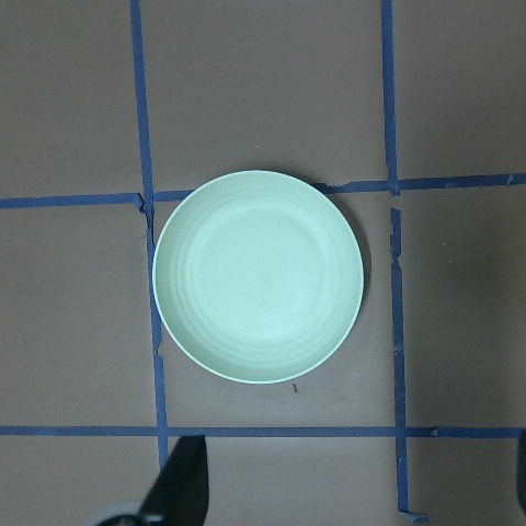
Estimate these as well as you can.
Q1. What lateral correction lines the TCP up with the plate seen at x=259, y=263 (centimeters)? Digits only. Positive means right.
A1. -7.4

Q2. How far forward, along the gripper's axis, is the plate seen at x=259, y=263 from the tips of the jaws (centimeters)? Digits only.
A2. 34.1

